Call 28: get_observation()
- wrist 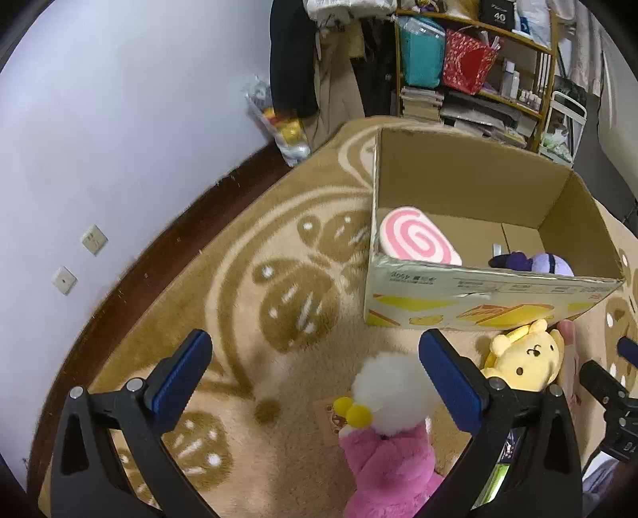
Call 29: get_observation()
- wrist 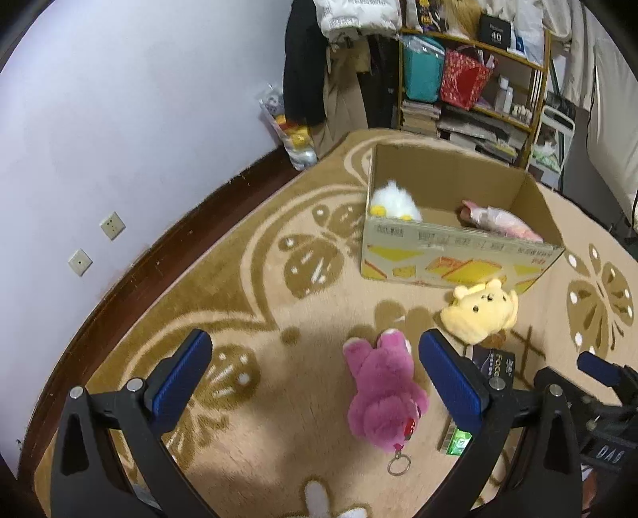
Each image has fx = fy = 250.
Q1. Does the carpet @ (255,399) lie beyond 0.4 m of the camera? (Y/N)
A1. N

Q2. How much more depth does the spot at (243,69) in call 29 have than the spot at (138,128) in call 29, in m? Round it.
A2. Depth difference is 0.19 m.

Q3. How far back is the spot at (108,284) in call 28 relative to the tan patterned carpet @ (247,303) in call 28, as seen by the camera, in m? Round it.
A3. My estimate is 0.48 m.

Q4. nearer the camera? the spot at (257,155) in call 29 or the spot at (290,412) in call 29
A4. It's the spot at (290,412) in call 29.

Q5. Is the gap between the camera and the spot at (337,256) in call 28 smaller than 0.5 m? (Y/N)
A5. Y

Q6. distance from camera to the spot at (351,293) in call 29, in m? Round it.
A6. Maybe 0.29 m.

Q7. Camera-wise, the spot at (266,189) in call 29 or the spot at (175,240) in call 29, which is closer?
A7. The spot at (175,240) in call 29 is closer.

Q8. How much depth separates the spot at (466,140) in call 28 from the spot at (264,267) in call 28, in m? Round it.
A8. Around 0.09 m, I think.

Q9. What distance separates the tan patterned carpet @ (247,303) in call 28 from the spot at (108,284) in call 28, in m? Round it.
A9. It's about 0.90 m.

